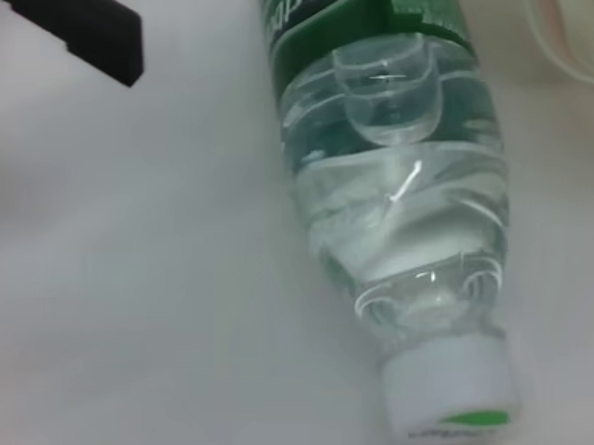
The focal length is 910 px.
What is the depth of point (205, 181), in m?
0.296
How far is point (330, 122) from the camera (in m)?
0.238
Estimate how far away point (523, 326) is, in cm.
26.3
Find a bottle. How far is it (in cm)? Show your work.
Pixel: (392, 135)
Edges: (290, 168), (497, 127)
Apparent size = √((497 - 290)² + (168 - 127)²) = 211 px
Real size ≈ 5.6 cm
Distance from the camera = focal length × real size / apparent size = 910 × 5.6 / 211 = 24.2 cm
